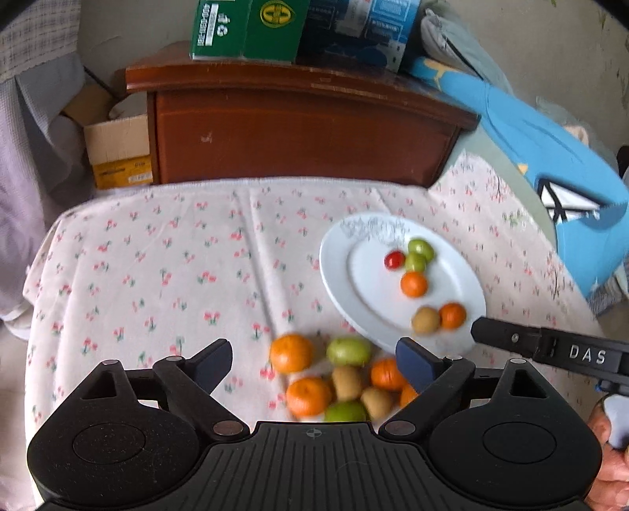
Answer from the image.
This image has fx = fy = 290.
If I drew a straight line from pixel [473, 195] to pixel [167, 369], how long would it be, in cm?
46.3cm

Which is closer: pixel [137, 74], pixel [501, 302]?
Pixel [137, 74]

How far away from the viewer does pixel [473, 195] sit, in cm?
40.4cm

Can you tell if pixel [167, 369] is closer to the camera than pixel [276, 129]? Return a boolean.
True

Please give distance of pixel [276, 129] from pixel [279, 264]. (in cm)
17.3cm

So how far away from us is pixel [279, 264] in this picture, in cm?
29.8cm

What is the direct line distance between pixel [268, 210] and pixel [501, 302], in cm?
32.9cm

